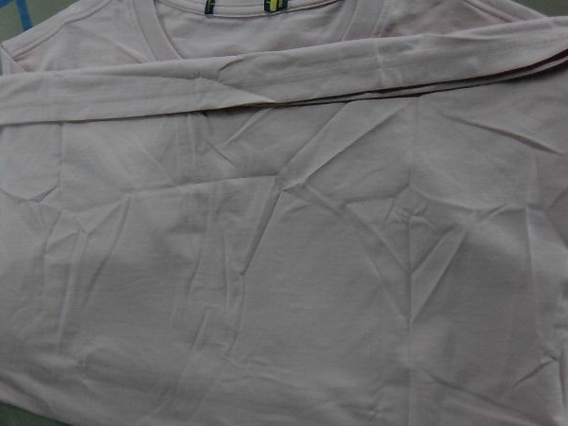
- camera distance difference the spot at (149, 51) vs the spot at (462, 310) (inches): 2.0
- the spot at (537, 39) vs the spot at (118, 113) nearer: spot at (537, 39)
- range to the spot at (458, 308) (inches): 10.8
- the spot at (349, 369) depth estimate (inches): 11.5
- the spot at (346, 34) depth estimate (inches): 11.4
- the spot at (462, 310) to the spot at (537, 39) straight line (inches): 6.5
